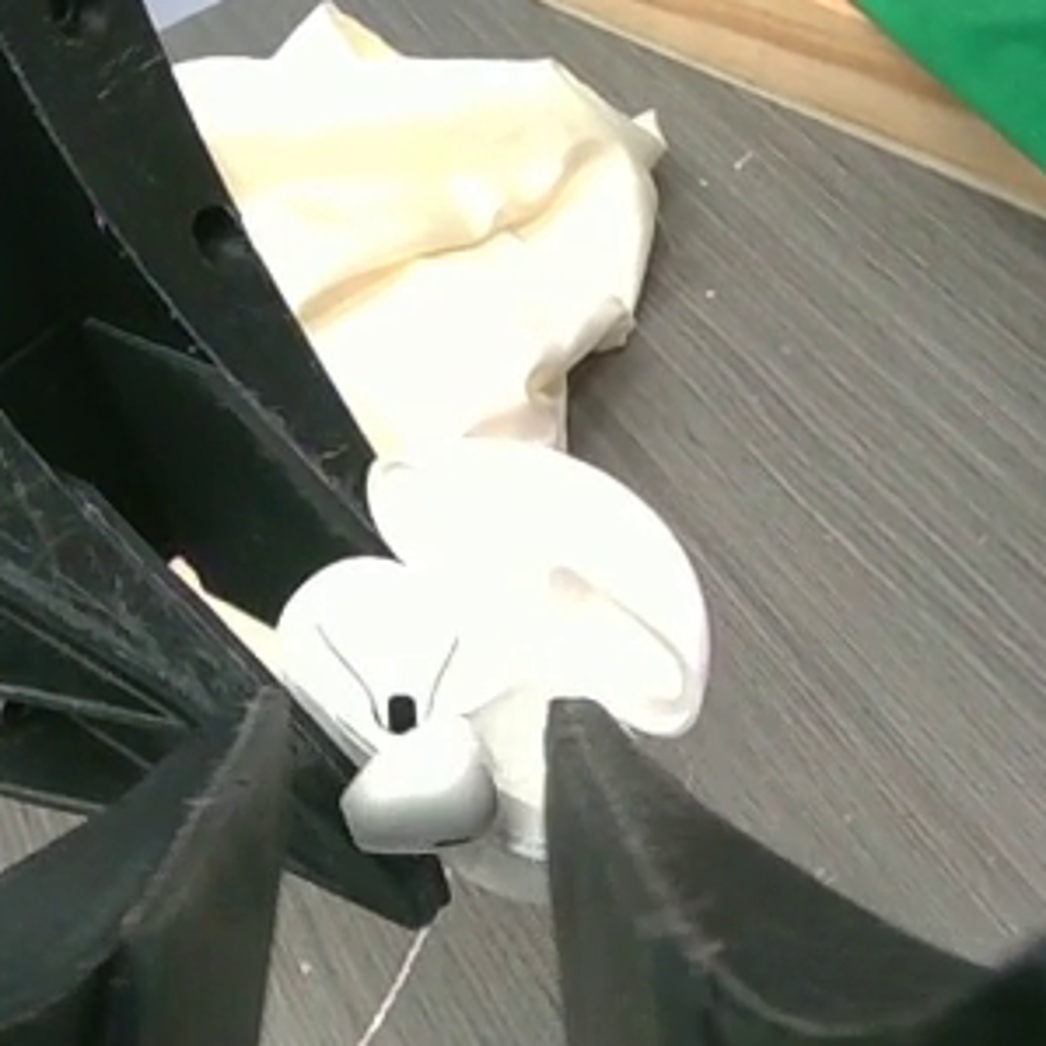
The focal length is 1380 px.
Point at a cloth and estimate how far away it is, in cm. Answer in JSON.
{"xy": [446, 215], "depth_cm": 43.6}
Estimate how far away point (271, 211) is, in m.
0.409
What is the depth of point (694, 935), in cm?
8.1
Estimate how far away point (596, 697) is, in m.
0.153
